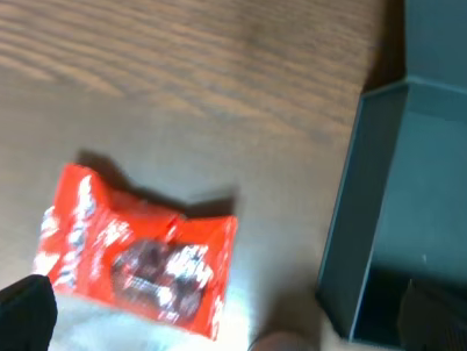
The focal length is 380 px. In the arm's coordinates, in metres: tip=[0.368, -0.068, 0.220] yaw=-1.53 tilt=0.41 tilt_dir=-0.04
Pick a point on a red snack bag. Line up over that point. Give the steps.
Red snack bag: pixel (127, 256)
Where the gripper would land: (214, 187)
Error right in the picture: about -0.068 m
Error up in the picture: about -0.050 m
Picture right, in the arm's axes = (cos(yaw), sin(yaw)) = (cos(-1.53), sin(-1.53)) = (0.041, -0.999)
Picture up, in the arm's axes = (-sin(yaw), cos(yaw)) = (0.999, 0.041)
Move = error right * picture right + error up * picture up = -0.068 * (0.041, -0.999) + (-0.050) * (0.999, 0.041) = (-0.053, 0.066) m
New position = tip + move = (0.368, -0.068) + (-0.053, 0.066) = (0.315, -0.002) m
Length of the move = sqrt((-0.053)^2 + 0.066^2) = 0.085 m
Lined up already (within 0.02 m)? 0.085 >= 0.02, so no
